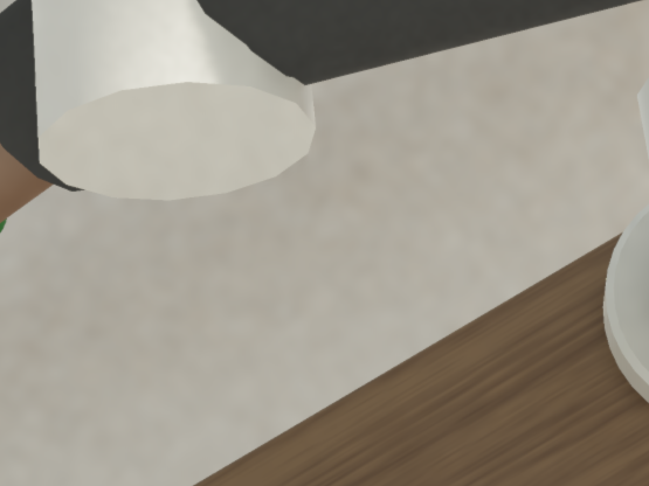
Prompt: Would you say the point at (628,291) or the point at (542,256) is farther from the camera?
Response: The point at (542,256).

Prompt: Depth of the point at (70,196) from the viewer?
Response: 1.080 meters.

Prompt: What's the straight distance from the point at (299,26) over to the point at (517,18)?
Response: 0.076 meters.

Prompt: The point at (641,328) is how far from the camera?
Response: 0.941 meters.

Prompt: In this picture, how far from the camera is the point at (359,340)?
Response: 1.582 meters.

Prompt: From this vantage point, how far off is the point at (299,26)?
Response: 0.631 meters.

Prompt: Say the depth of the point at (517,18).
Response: 0.609 meters.

